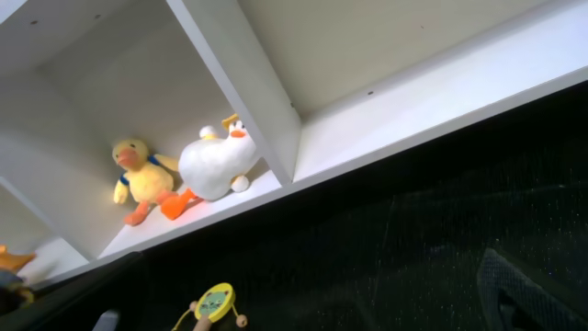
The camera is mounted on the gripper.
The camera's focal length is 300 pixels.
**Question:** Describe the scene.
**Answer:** A white shelf with divided compartments appears tilted in the view, with a yellow duck plush and a white goose plush sitting together in one compartment. Below it is a dark, shiny surface, with a small yellow and green rattle drum near the bottom edge. Dark parts of the gripper show at the lower left and lower right.

**Question:** Please determine whether the rattle at (214, 303) is closer to the camera than the spot at pixel (491, 209). (Y/N)
**Answer:** N

**Question:** What's the distance to the white goose plush at (213, 161) from the camera position? I need it in inches. Leave out the unit.
**Answer:** 13.9

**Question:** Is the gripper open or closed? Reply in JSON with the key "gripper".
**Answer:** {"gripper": "open"}

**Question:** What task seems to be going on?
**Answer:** The gripper seems to be handling toys near a shelf, perhaps to tidy them.

**Question:** Guess how far the yellow duck plush at (138, 179) is from the lens. I need it in inches. Leave out the unit.
**Answer:** 18.5

